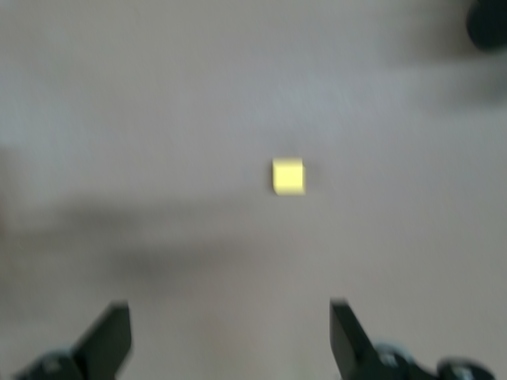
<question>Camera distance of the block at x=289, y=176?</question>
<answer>~605 mm</answer>
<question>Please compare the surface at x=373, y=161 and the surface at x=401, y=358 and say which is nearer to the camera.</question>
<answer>the surface at x=401, y=358</answer>
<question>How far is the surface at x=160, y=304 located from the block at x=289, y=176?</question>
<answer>~360 mm</answer>
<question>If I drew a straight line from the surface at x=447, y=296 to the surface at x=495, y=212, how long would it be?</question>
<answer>~187 mm</answer>
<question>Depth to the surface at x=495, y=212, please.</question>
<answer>~639 mm</answer>
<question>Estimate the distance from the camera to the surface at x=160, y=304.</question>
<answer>~672 mm</answer>
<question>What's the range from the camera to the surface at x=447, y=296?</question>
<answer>~662 mm</answer>
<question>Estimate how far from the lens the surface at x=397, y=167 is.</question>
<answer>~631 mm</answer>
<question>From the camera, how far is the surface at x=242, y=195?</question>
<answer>~642 mm</answer>
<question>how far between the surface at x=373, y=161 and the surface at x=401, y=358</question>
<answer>~567 mm</answer>
